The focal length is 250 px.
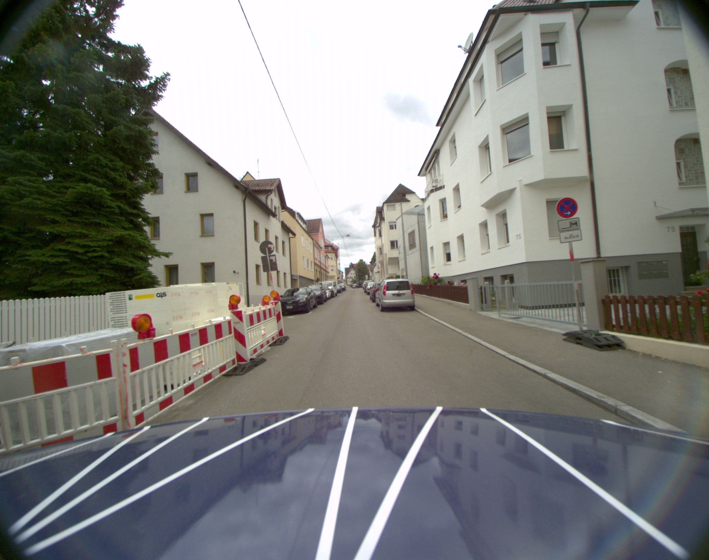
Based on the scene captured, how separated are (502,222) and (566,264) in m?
3.07

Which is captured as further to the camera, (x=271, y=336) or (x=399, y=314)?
(x=399, y=314)

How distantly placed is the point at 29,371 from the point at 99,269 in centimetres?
585

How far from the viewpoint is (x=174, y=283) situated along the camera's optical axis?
48.5 feet

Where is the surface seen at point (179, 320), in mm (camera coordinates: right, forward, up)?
(-3079, 4353, -662)

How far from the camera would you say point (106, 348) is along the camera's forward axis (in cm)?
392

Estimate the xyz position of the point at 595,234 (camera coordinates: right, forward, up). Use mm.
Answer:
(9156, 9501, 1844)

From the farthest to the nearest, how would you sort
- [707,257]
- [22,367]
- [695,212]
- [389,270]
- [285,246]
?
[389,270] → [285,246] → [695,212] → [707,257] → [22,367]

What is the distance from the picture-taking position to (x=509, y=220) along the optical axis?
10405 millimetres

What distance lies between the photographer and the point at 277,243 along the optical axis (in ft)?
69.4

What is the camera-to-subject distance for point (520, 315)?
9210mm

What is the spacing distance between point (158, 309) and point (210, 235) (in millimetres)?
12376

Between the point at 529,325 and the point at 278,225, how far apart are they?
62.9ft

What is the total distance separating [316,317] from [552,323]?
31.3 feet

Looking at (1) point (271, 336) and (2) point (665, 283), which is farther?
(2) point (665, 283)

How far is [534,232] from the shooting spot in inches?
377

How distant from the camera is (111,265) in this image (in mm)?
6990

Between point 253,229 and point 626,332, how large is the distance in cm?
1698

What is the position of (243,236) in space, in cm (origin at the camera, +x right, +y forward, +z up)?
(-658, 1452, 271)

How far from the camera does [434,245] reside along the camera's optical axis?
18.5m

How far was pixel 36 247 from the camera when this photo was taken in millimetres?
6488

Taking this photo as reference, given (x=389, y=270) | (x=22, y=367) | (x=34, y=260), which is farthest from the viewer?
(x=389, y=270)

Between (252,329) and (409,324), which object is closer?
(252,329)
